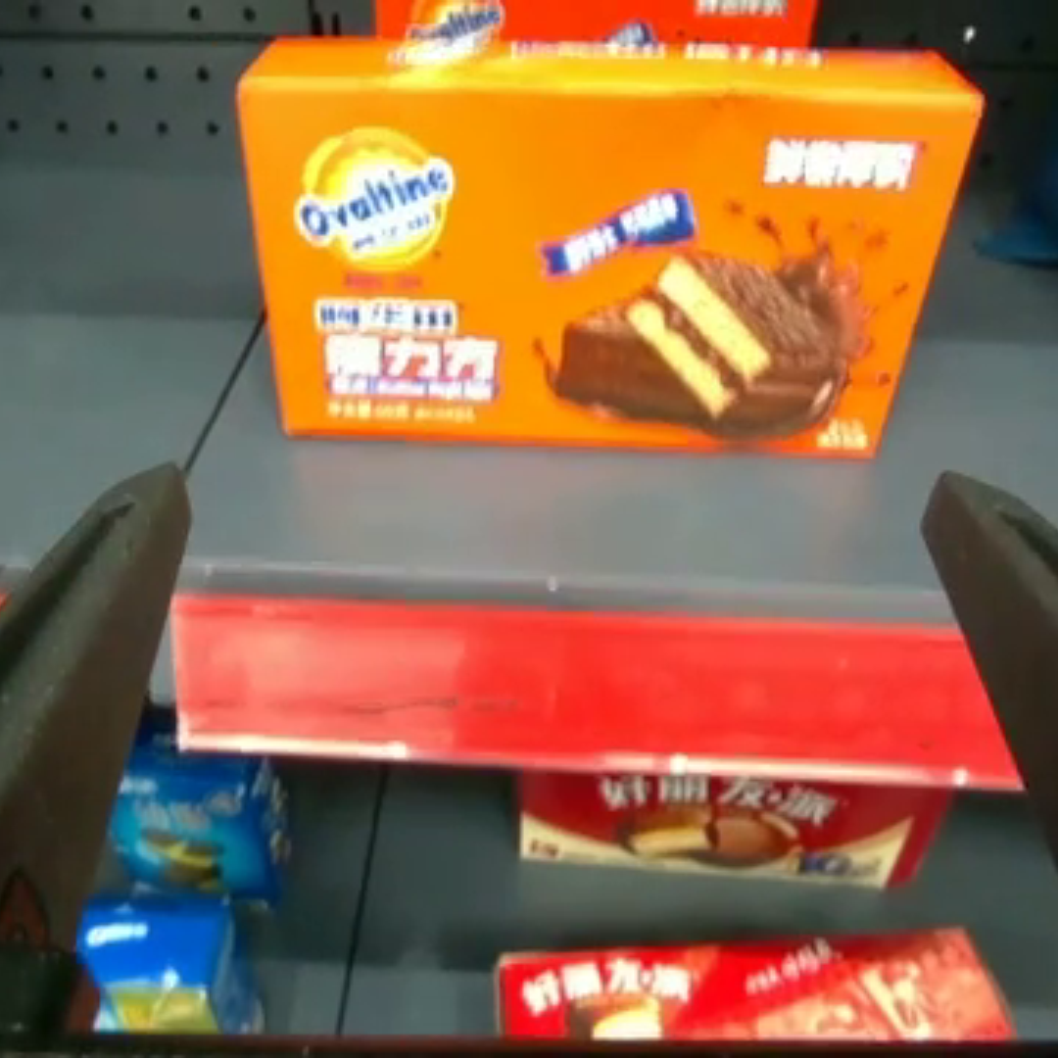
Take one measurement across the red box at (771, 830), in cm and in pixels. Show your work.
Real size ≈ 28.1 cm
Edges: (522, 816), (930, 839)
Size in the image = √((930 − 522)² + (839 − 816)²) = 409 px
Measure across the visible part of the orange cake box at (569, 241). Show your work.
Real size ≈ 20.9 cm
Edges: (254, 228), (932, 256)
Size in the image = √((932 − 254)² + (256 − 228)²) = 679 px
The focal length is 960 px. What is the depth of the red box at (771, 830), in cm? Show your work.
Depth = focal length × real size / size in the image = 960 × 28.1 / 409 = 66.0 cm
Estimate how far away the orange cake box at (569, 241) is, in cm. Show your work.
Depth = focal length × real size / size in the image = 960 × 20.9 / 679 = 29.5 cm
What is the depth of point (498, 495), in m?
0.310
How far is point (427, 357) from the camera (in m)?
0.320
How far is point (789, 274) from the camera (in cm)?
29.9
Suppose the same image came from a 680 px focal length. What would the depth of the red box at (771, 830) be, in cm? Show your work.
Depth = focal length × real size / size in the image = 680 × 28.1 / 409 = 46.7 cm
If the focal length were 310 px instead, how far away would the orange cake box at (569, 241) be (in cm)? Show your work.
Depth = focal length × real size / size in the image = 310 × 20.9 / 679 = 9.5 cm
